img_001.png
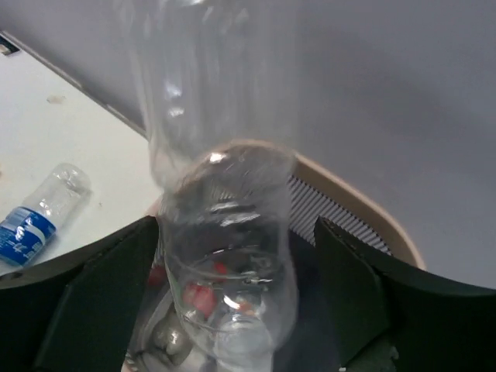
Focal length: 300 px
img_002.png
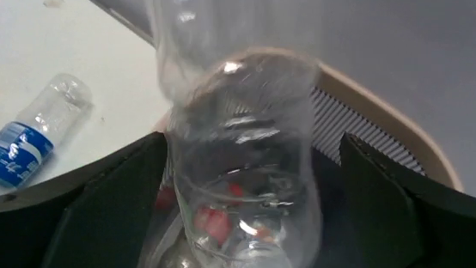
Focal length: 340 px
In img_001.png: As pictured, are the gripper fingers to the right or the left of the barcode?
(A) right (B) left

(A)

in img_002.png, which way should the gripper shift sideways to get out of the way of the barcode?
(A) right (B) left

(A)

